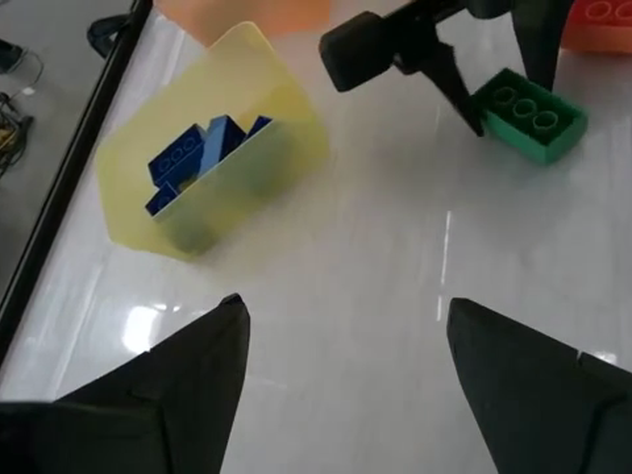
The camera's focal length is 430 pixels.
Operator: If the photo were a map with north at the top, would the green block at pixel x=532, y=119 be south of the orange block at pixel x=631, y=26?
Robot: yes
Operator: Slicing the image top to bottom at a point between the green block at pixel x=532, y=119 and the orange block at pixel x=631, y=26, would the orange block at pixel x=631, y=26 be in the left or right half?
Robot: right
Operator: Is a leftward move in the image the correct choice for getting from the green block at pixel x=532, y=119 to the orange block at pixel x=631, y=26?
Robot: no
